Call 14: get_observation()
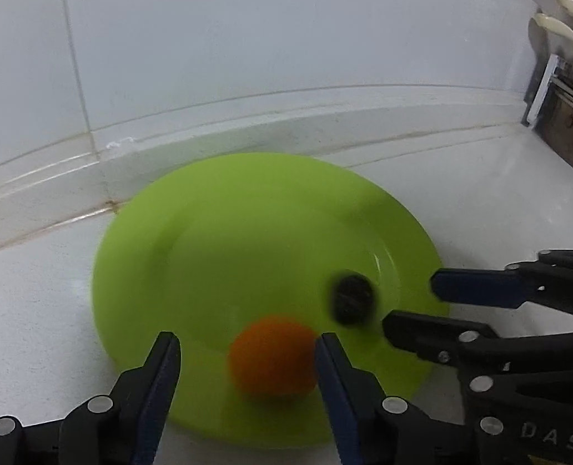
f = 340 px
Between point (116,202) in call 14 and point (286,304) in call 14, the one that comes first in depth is point (286,304) in call 14.
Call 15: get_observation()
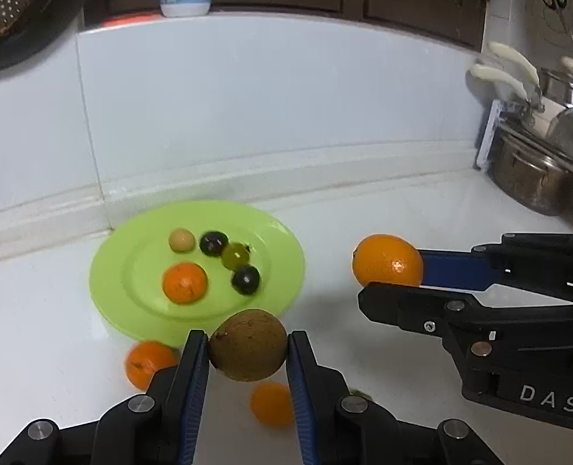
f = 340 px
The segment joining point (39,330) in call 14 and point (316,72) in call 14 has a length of 0.291 m.
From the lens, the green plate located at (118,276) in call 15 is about 0.307 m away.
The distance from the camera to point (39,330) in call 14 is 0.161 m.
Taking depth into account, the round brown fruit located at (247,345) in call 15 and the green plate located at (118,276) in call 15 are 0.252 m apart.
